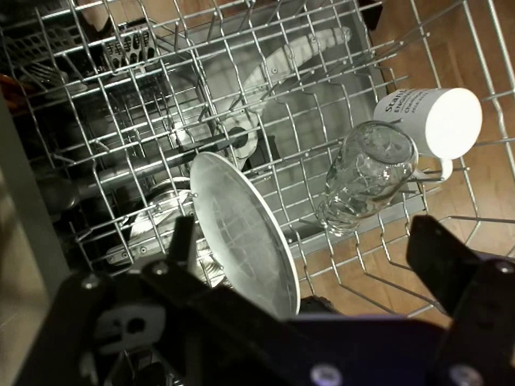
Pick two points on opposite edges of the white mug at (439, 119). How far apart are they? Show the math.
True span ≈ 10.5 cm
Edge pixels: (405, 89), (471, 147)
Apparent span = √((471 − 405)² + (147 − 89)²) = 88 px
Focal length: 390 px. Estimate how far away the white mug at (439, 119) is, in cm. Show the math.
Distance from the camera = focal length × true span / apparent span = 390 × 10.5 / 88 = 46.5 cm
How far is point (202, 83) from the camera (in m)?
0.513
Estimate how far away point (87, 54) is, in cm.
46.5
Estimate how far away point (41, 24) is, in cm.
47.2
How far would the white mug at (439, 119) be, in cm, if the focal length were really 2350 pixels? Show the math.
Distance from the camera = focal length × true span / apparent span = 2350 × 10.5 / 88 = 280.4 cm
